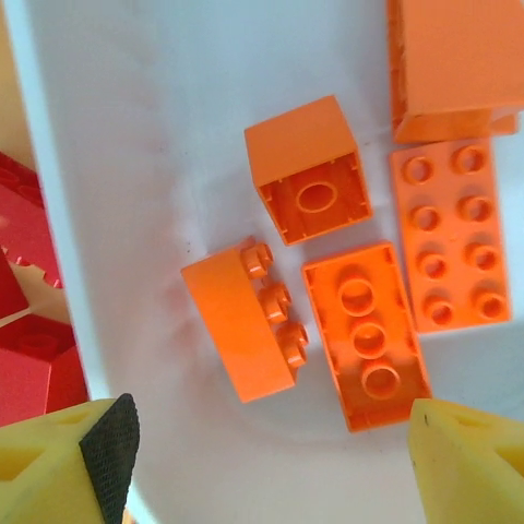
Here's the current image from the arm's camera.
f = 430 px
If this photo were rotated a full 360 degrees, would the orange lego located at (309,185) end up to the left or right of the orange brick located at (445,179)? left
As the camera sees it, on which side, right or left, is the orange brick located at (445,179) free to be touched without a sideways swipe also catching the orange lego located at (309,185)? right
